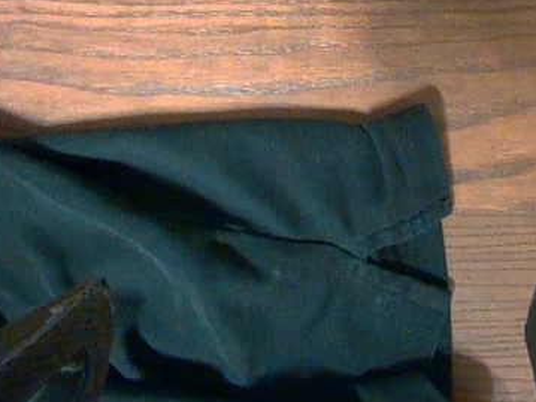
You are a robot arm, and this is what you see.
The black garment at (253,226) lies ahead of the gripper tips, along the gripper axis, by 4.6 inches.
The off-center distance of the black garment at (253,226) from the gripper centerline is 1.2 inches to the left.
